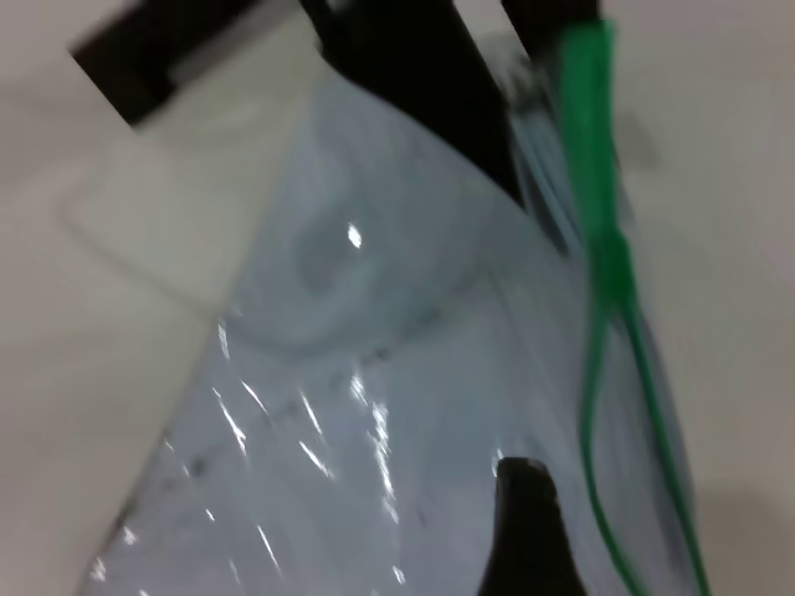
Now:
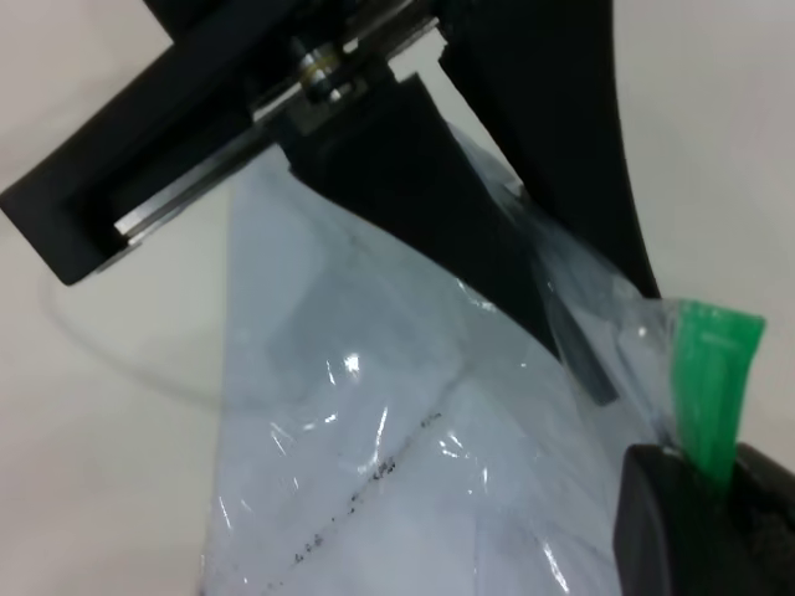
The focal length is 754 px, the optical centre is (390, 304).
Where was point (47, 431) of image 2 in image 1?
[83, 385]
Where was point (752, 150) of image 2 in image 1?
out of view
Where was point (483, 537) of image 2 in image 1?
hidden
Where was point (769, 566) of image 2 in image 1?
on the gripper
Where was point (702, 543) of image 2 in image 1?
on the gripper
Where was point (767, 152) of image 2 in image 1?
out of view
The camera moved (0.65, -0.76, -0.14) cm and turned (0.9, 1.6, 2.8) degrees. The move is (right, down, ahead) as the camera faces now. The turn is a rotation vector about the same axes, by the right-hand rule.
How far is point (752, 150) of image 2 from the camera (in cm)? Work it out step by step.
Match in image 1: out of view, so can't triangulate
Estimated depth: about 31.6 cm
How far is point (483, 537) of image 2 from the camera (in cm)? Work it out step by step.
Match in image 1: hidden, so can't triangulate
Estimated depth: about 27.9 cm
